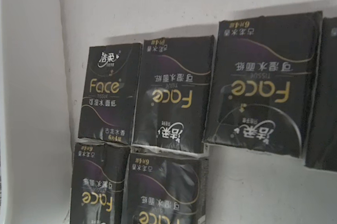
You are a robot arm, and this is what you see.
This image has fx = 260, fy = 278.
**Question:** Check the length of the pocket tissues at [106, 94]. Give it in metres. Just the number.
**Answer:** 0.059

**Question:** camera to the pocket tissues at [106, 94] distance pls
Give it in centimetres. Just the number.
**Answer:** 17.0

